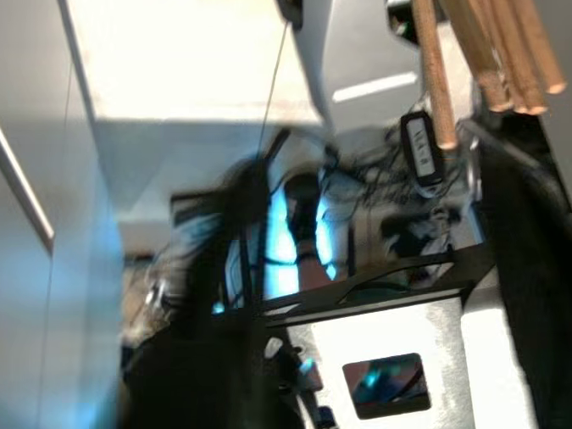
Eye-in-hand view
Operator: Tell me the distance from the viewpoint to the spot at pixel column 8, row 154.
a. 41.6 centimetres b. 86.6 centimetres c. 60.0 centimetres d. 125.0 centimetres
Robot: c.
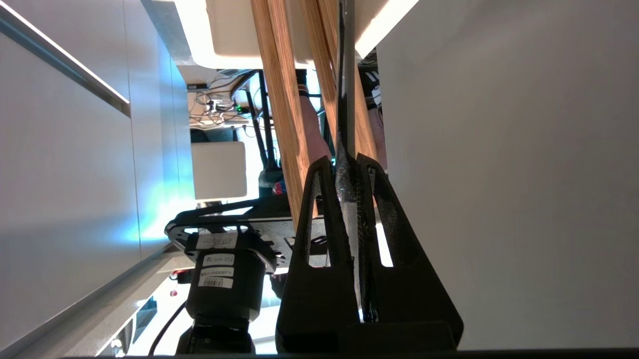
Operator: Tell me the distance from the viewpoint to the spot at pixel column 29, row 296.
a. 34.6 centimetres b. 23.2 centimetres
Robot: a.
